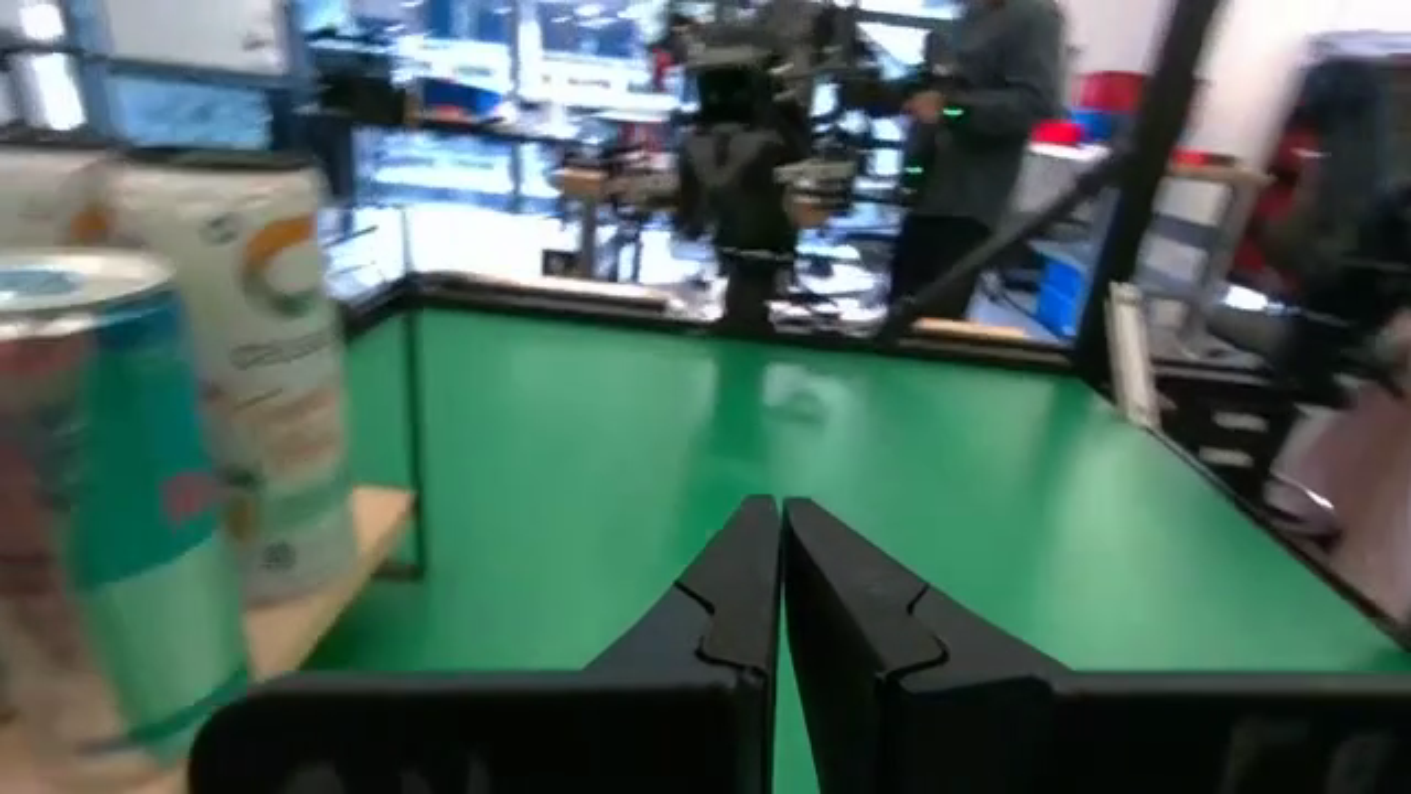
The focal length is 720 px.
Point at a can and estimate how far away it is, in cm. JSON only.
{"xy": [212, 208], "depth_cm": 20.3}
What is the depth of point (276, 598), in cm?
25.8
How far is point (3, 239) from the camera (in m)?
0.216
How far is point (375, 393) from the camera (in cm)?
54.4
